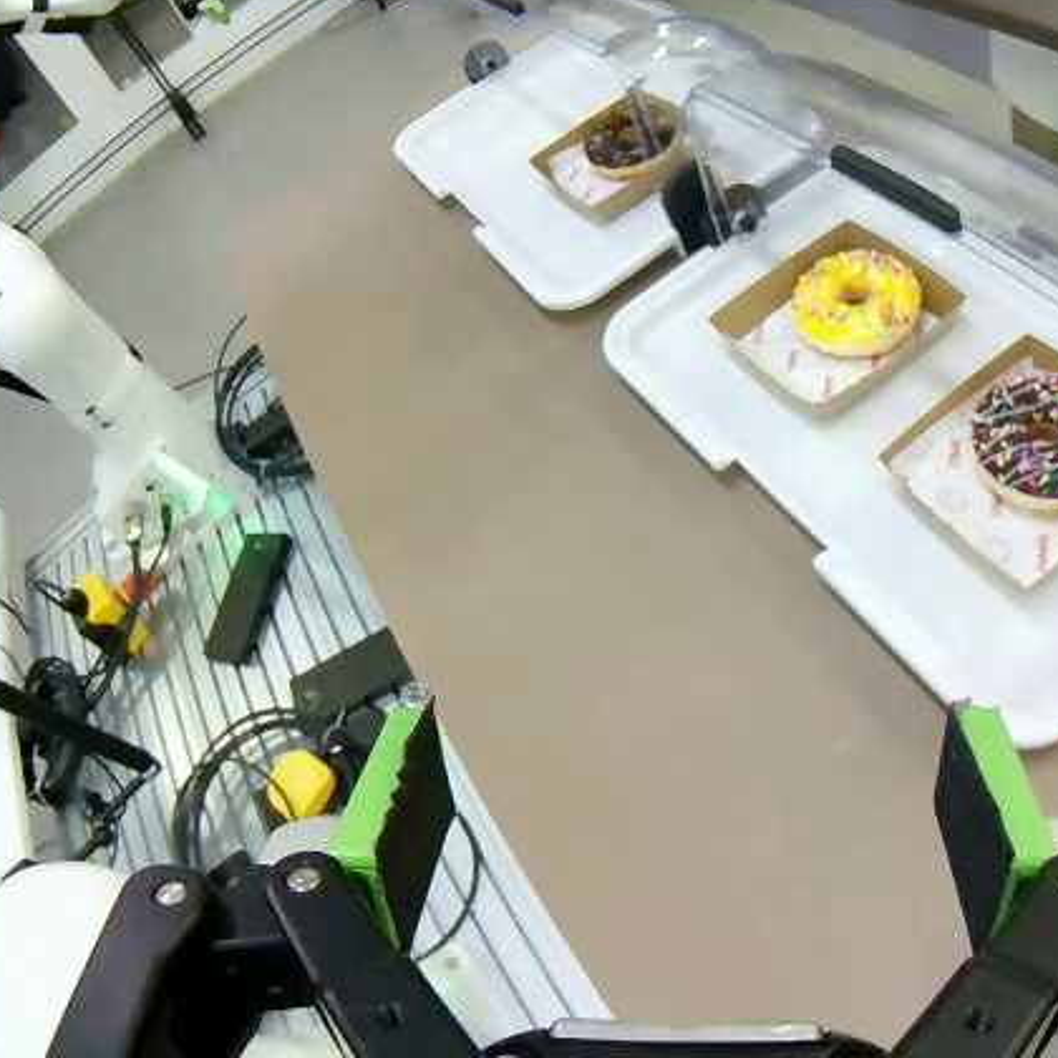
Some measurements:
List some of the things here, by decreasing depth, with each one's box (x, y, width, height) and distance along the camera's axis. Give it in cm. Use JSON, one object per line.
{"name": "black power adapter", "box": [232, 401, 65, 60], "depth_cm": 100.3}
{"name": "white tray", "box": [395, 38, 283, 272], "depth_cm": 96.7}
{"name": "yellow plug", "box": [76, 572, 75, 85], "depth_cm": 87.8}
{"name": "brown cardboard box", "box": [532, 93, 156, 131], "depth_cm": 80.4}
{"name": "yellow plug", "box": [267, 751, 71, 70], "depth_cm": 71.6}
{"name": "brown cardboard box", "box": [710, 222, 255, 194], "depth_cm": 67.5}
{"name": "yellow frosted donut", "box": [794, 249, 128, 109], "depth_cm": 64.5}

